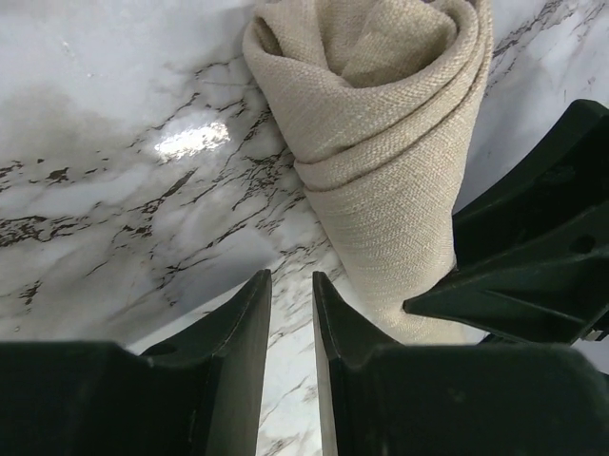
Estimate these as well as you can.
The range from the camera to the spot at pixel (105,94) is 96 millimeters.
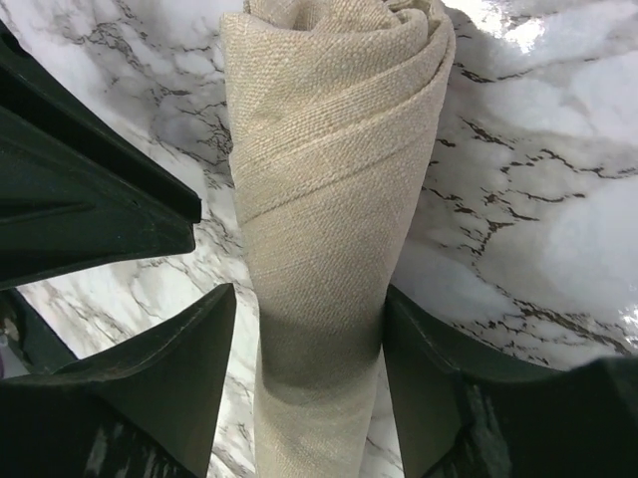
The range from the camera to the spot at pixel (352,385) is 132 millimeters.
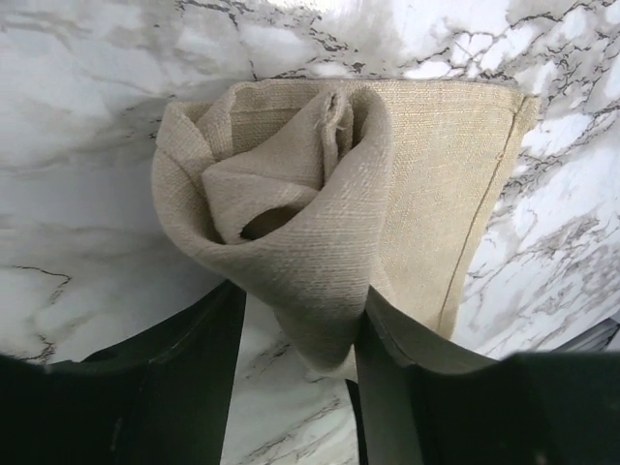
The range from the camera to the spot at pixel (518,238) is 270 millimeters.
